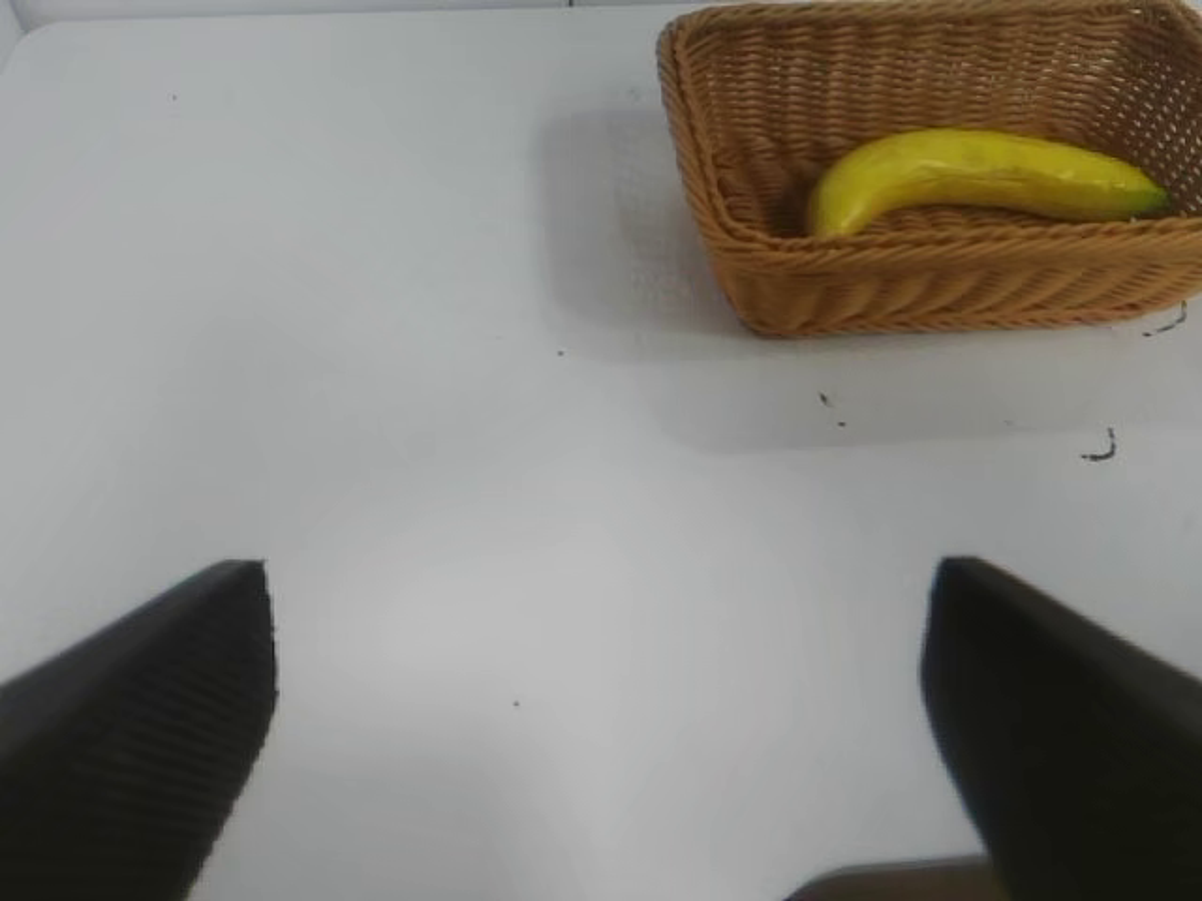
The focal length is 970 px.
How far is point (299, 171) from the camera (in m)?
0.559
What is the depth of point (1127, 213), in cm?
50.2
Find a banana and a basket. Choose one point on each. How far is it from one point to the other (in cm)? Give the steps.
Banana: at (986, 171), depth ≈ 49.9 cm
Basket: at (902, 291), depth ≈ 43.9 cm
Gap across the image ≈ 9.2 cm
Depth gap = 49.9 - 43.9 = 6.0 cm
Straight-line distance = √(gap across the image² + depth gap²) = √(9.2² + 6.0²) = 11.0 cm
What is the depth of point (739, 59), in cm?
52.4
